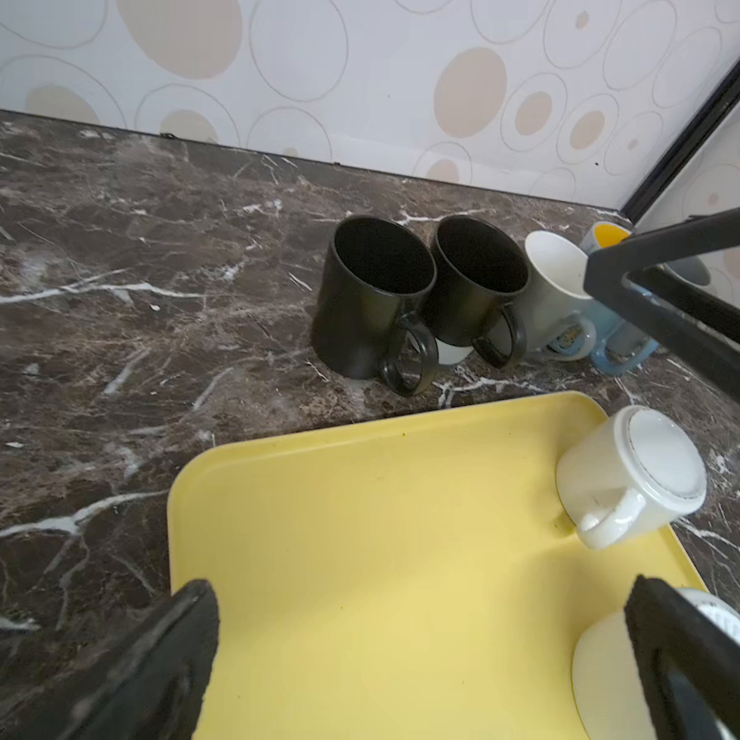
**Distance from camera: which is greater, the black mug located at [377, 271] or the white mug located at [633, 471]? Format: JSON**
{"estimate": "black mug"}

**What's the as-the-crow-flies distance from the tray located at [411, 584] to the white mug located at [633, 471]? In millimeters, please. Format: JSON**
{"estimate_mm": 172}

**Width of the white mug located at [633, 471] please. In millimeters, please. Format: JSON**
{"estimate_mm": 110}

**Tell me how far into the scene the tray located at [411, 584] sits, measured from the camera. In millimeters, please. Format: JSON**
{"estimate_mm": 275}

